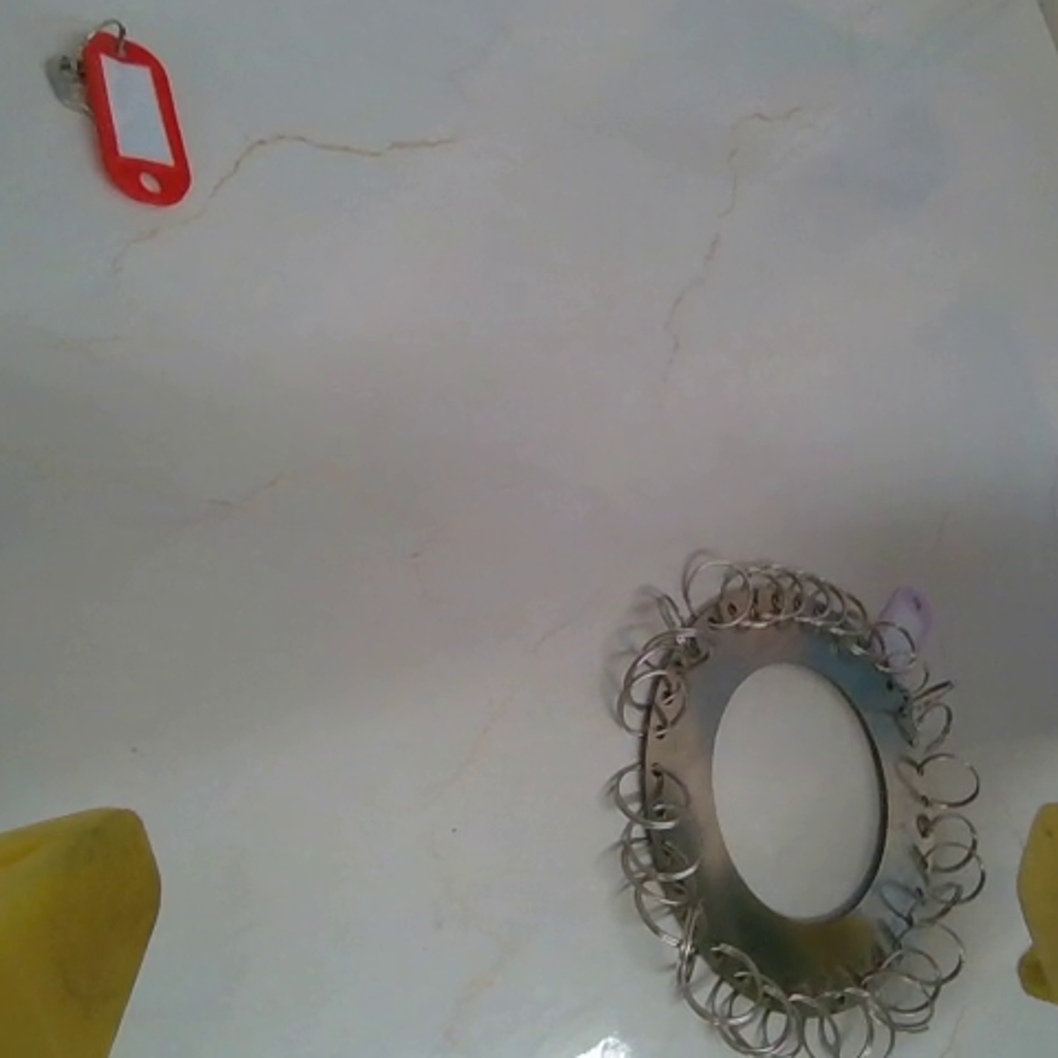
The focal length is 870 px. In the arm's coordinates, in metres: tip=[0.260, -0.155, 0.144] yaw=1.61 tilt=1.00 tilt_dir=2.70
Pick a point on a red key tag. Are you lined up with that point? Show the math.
Red key tag: at (137, 115)
Spot straight below the gripper: (246, 872)
Gap right in the image ≈ -0.056 m
Gap up in the image ≈ 0.185 m
Image right, in the arm's axes = (cos(yaw), sin(yaw)) = (cos(1.61), sin(1.61)) = (-0.039, 0.999)
Image up, in the arm's axes = (-sin(yaw), cos(yaw)) = (-0.999, -0.039)
Move = gap right × image right + gap up × image up = -0.056 × (-0.039, 0.999) + 0.185 × (-0.999, -0.039) = (-0.183, -0.063) m
Target = tip + move = (0.260, -0.155) + (-0.183, -0.063) = (0.077, -0.218) m
Distance to move = √((-0.183)² + (-0.063)²) = 0.194 m
Lined up (within 0.02 m)? 0.194 ≥ 0.02, so no
